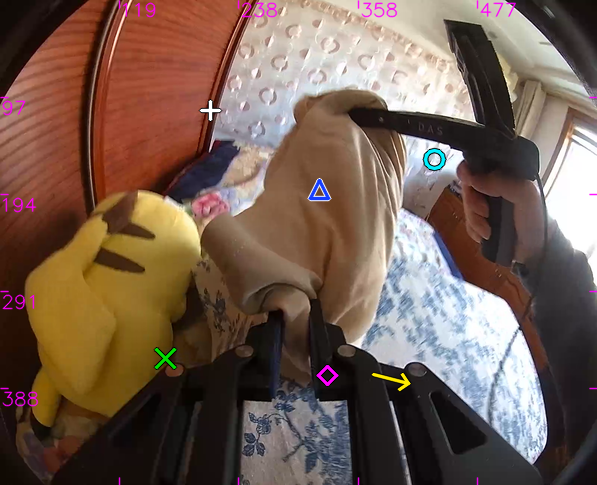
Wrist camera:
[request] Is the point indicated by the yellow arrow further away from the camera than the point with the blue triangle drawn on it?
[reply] no
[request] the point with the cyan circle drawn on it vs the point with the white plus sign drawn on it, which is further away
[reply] the point with the cyan circle drawn on it
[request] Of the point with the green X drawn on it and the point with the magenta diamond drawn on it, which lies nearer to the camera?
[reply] the point with the magenta diamond drawn on it
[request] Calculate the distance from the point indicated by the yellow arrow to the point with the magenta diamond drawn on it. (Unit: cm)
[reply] ~2.7 cm
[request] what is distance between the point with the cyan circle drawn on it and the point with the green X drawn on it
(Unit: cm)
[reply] ~227.2 cm
